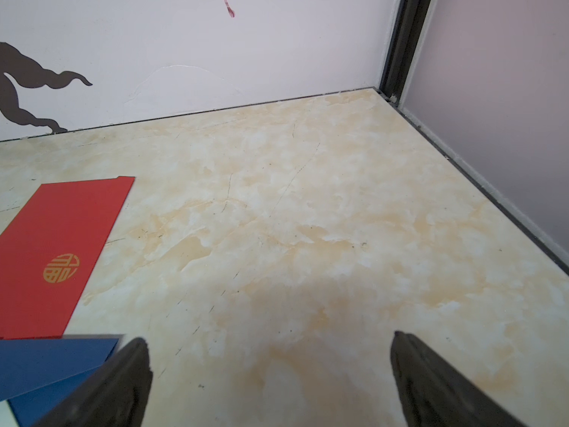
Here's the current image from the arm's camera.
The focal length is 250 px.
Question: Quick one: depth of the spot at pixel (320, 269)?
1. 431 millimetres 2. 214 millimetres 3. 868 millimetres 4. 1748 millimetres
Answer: 2.

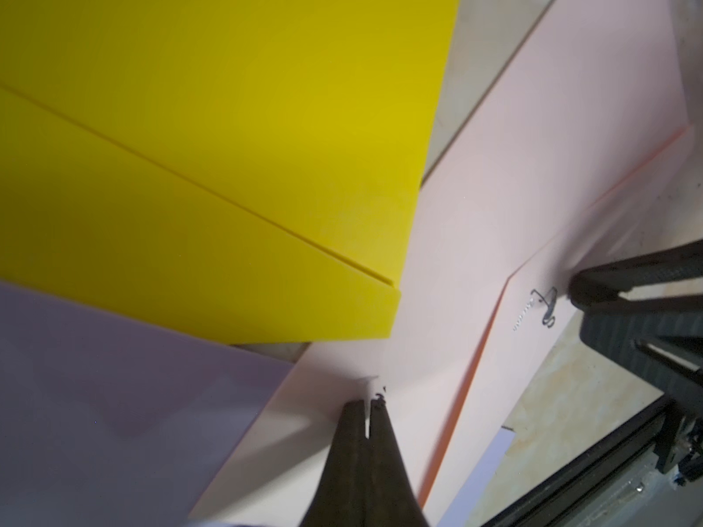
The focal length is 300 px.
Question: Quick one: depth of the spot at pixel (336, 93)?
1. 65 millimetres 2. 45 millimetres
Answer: 1.

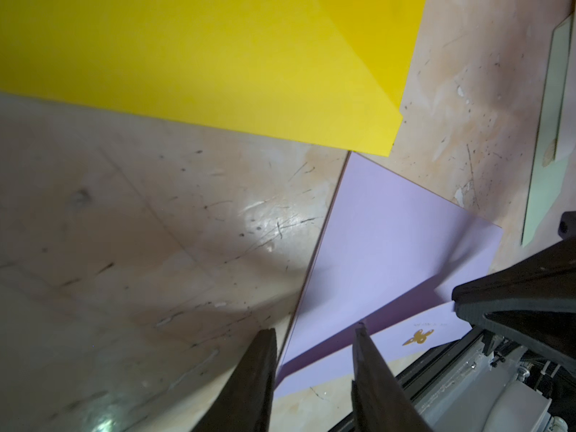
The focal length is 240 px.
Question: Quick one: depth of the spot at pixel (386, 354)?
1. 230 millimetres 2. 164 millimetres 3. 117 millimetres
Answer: 2.

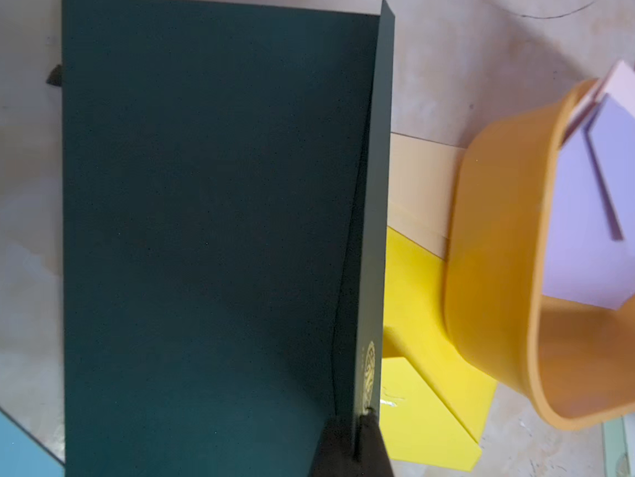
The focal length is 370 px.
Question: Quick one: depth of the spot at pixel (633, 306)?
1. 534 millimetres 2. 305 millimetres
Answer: 2.

